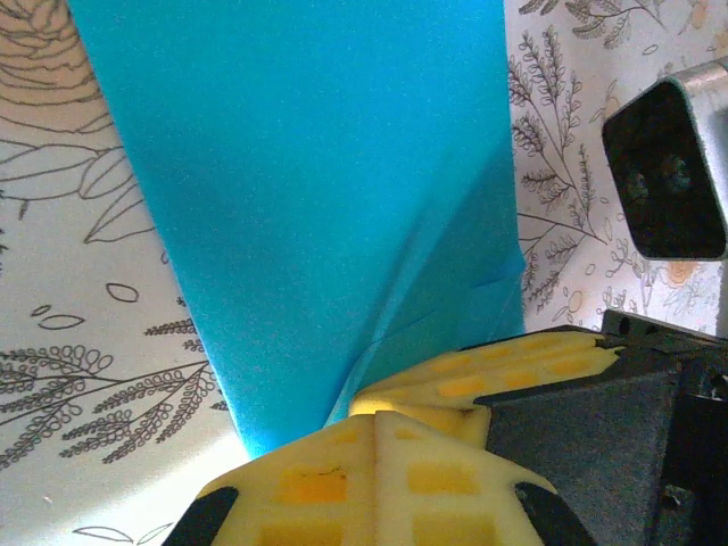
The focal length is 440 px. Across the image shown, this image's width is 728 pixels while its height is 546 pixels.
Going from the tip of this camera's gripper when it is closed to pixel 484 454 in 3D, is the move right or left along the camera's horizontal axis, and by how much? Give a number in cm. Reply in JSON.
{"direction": "right", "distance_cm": 1.7}

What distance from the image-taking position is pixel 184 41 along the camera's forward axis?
0.07 m

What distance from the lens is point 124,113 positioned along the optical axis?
0.07 meters

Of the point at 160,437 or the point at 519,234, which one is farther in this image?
the point at 519,234

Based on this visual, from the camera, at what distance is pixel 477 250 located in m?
0.13

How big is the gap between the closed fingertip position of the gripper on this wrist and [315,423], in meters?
0.02

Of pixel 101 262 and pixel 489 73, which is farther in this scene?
pixel 489 73

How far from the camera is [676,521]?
0.09 metres

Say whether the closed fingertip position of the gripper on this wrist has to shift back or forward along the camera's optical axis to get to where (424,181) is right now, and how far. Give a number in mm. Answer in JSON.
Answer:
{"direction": "forward", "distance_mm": 19}

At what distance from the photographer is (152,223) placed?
0.08 metres

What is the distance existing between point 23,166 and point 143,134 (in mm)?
18

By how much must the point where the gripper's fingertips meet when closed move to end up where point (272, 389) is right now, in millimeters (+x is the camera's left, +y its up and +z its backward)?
(23, 8, -7)

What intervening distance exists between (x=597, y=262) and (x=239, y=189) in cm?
14.4

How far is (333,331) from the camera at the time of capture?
107 mm

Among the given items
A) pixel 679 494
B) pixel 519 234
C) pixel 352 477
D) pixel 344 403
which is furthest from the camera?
pixel 519 234

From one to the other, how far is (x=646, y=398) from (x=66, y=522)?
10.9 cm

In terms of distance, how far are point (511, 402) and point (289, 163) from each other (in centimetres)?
6.4

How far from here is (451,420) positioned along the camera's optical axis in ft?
0.29

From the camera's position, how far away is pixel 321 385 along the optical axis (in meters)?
0.11

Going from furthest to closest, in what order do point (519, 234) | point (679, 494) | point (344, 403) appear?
1. point (519, 234)
2. point (344, 403)
3. point (679, 494)

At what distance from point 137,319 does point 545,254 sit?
12.5 cm

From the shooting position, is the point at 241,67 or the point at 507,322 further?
the point at 507,322

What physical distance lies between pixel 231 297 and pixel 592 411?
0.07 meters

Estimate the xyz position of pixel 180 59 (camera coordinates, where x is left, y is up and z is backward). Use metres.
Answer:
(0.032, 0.037, -0.075)

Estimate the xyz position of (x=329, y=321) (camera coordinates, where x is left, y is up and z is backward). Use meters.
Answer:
(0.009, -0.011, -0.105)

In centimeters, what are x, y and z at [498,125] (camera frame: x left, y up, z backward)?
(-3.7, 4.1, -12.3)

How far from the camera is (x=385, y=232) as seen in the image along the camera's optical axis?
109 mm
